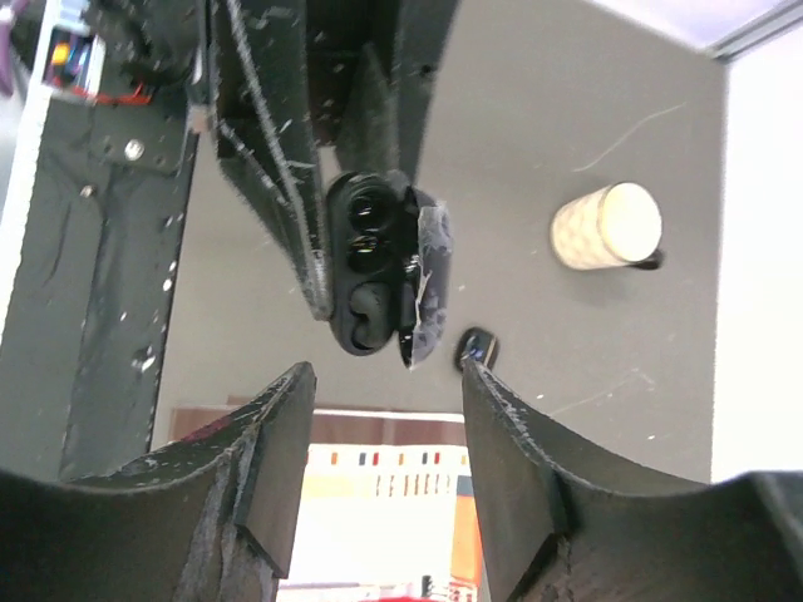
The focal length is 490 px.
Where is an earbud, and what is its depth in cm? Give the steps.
Position in the image: (369, 301)
Endpoints: (369, 282), (374, 349)
Size in the image = √((374 − 369)² + (349 − 282)²) = 67 px
Real size ≈ 2.5 cm
Depth = focal length × real size ÷ size in the image = 490 × 2.5 ÷ 67 = 18.3 cm
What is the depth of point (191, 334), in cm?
43.5
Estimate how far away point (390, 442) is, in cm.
49.7
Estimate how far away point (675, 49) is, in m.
0.700
